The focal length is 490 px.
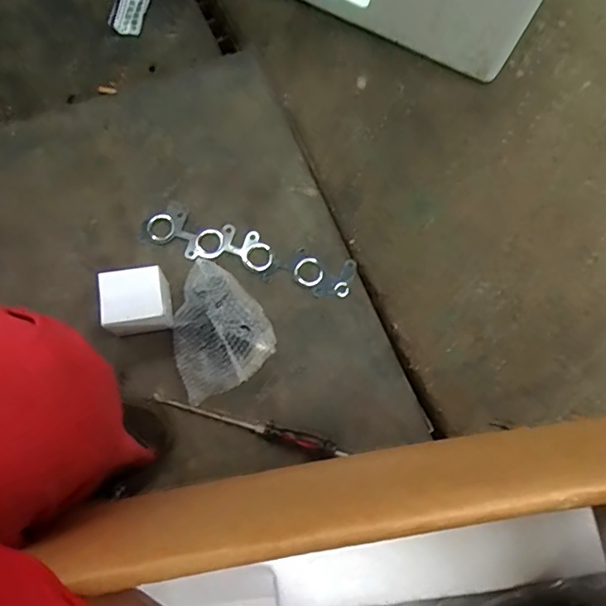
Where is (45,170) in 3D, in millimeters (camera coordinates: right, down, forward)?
(-379, -194, 714)

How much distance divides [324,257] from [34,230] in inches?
17.43

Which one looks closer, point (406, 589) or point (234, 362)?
point (406, 589)

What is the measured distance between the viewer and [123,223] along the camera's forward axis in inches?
28.48

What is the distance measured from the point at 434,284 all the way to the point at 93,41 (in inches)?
27.22

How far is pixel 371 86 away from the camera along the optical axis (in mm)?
803

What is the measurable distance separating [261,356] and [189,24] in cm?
58.8

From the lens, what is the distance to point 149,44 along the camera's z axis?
2.707ft

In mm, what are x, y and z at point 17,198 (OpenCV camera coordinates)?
(-423, -155, 722)

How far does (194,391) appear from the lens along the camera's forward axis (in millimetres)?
638

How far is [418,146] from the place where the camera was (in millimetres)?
763

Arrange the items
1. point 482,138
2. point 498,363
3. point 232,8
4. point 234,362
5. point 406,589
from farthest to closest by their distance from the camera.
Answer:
1. point 232,8
2. point 482,138
3. point 498,363
4. point 234,362
5. point 406,589

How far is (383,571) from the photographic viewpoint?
0.39 meters

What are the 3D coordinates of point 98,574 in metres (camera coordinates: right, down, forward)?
(-0.077, 0.102, 0.182)

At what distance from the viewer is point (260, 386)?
659 mm

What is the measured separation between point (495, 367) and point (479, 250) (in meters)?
0.17

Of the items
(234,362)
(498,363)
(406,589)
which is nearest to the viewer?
(406,589)

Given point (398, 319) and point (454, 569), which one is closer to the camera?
point (454, 569)

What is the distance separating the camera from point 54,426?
24.4 cm

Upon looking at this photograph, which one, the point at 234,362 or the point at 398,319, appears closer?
the point at 234,362

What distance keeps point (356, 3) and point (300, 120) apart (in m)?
0.22

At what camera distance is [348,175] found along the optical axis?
75.4 cm

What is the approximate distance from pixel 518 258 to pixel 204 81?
1.840 feet
